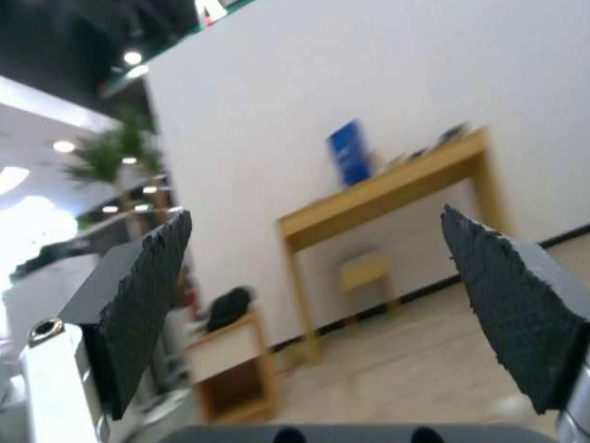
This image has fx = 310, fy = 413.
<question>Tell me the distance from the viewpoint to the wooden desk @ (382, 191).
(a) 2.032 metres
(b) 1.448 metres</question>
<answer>a</answer>
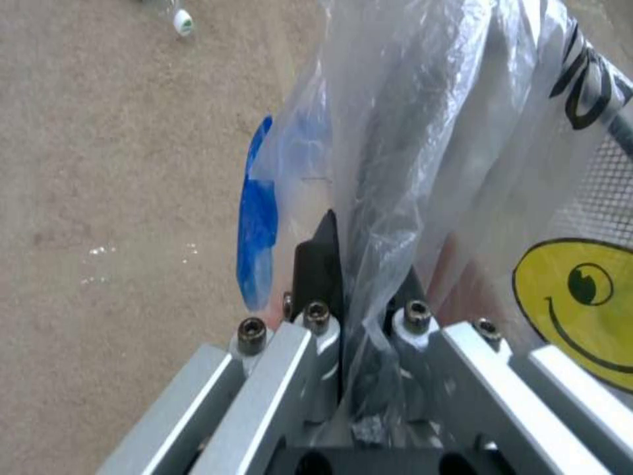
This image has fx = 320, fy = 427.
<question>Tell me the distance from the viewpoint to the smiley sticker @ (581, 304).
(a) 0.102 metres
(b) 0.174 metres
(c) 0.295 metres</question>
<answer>b</answer>
